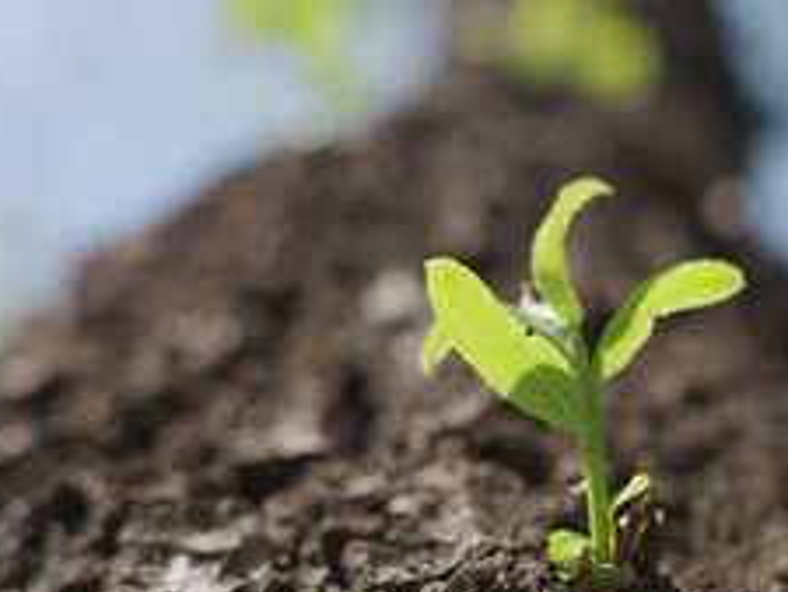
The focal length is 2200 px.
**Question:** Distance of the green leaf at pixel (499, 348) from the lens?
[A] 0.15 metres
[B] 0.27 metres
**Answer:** B

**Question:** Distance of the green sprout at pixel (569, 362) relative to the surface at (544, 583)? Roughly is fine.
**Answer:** 0.03 metres.

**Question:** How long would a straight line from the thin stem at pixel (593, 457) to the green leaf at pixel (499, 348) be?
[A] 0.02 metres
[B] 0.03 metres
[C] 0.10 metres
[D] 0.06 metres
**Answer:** A

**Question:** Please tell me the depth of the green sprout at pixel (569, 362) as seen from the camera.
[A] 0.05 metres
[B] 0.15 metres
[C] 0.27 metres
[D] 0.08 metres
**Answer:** C

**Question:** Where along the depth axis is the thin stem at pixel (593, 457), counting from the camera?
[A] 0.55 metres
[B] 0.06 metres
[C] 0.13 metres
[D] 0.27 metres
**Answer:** D

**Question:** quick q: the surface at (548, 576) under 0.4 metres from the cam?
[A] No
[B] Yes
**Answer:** B

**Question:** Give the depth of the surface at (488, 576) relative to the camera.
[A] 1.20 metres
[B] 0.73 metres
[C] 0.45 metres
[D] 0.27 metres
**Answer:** D

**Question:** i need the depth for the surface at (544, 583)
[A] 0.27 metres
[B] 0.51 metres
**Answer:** A

